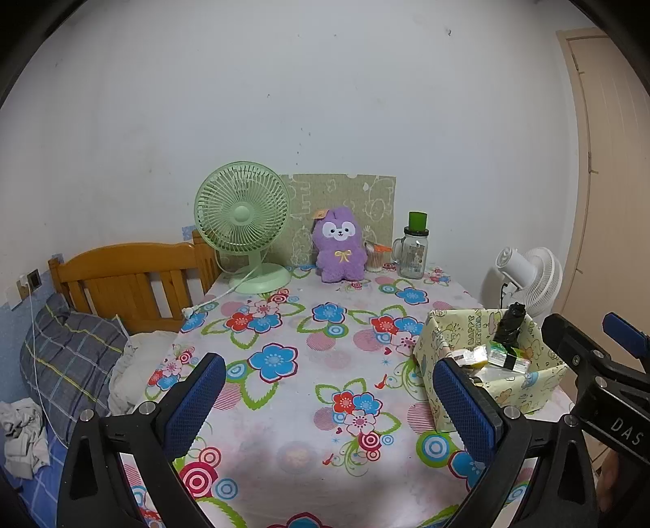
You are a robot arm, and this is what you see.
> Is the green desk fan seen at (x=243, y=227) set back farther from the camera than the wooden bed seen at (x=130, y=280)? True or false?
False
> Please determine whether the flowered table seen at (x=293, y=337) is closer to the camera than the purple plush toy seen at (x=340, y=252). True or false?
True
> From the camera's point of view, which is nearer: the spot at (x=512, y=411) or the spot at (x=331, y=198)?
The spot at (x=512, y=411)
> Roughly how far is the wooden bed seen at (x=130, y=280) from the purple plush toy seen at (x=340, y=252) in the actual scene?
29.7 in
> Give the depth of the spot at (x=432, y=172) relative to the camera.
27.7 in
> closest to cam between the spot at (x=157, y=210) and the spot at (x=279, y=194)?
The spot at (x=279, y=194)
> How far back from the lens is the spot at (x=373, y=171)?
27.3 in
